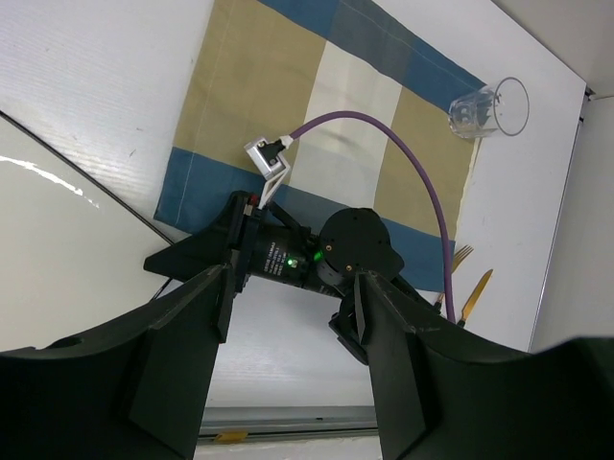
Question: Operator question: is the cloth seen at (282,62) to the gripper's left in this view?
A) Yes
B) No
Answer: A) Yes

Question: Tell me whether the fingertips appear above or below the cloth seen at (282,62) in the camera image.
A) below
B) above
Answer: A) below

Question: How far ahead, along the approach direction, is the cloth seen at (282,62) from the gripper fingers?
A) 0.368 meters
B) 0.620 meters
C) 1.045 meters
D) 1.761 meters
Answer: A) 0.368 meters

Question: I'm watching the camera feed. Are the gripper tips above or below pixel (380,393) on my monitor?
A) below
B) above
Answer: B) above

